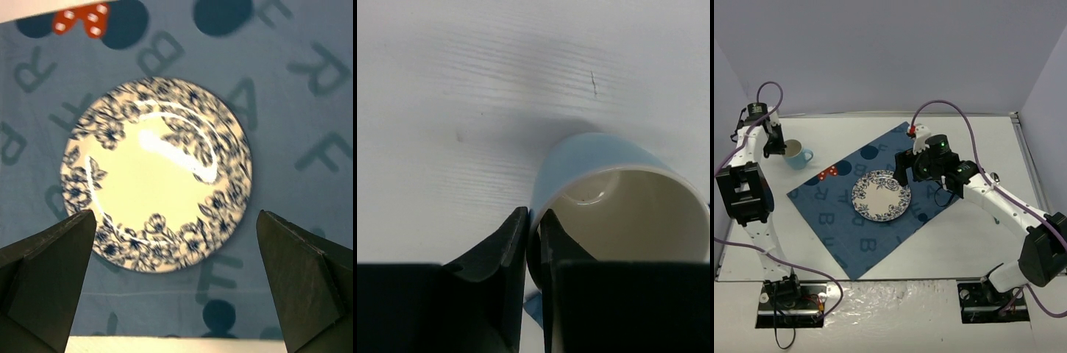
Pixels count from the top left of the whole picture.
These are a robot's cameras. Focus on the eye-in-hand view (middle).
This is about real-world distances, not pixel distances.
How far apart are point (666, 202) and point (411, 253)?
0.698 ft

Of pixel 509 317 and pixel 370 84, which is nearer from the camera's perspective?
pixel 509 317

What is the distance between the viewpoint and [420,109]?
0.22m

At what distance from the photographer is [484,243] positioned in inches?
3.80

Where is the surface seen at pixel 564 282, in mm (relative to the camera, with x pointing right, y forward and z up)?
(4, 40, -15)

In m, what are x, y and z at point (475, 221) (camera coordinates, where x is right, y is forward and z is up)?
(-0.049, 0.244, -0.038)

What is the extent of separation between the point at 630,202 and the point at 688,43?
4.77 inches

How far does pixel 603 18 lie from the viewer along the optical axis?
19.6 centimetres

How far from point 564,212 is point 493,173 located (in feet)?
0.21

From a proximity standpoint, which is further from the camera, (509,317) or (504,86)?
(504,86)

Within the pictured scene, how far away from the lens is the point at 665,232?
0.15 meters

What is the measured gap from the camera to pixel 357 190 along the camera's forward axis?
0.24 m

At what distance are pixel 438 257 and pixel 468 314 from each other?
21.9 cm

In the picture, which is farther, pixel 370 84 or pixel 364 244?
pixel 364 244

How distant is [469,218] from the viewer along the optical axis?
24.3cm

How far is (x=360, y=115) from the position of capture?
0.714ft

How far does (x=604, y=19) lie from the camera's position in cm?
19.6

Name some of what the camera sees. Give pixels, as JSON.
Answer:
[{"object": "mug", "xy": [607, 154]}]
